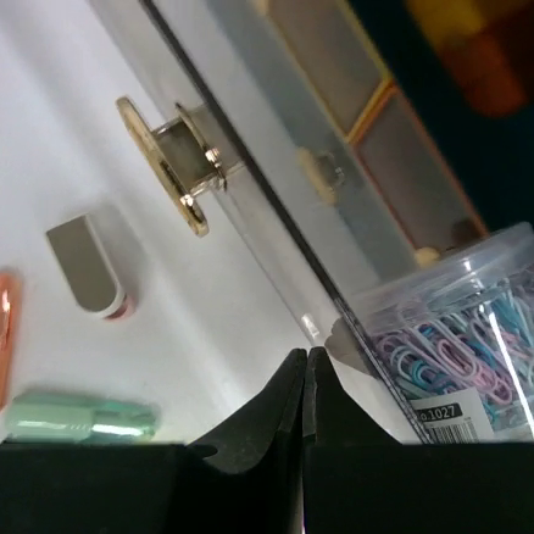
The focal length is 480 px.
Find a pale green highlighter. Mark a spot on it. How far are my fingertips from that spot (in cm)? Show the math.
Where the fingertips would meet: pixel (309, 358), depth ≈ 14.9 cm
Pale green highlighter: pixel (57, 417), depth ≈ 28.5 cm
Forward = object depth − fingertip depth = 28.5 − 14.9 = 13.6 cm
Right of the fingertips ≈ -15.5 cm
Down from the fingertips ≈ 5.3 cm
Total distance = √(forward² + right² + down²) = √(13.6² + (-15.5)² + 5.3²) = 21.3 cm
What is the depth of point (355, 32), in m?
0.187
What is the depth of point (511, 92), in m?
0.194
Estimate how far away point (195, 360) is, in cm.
31.4
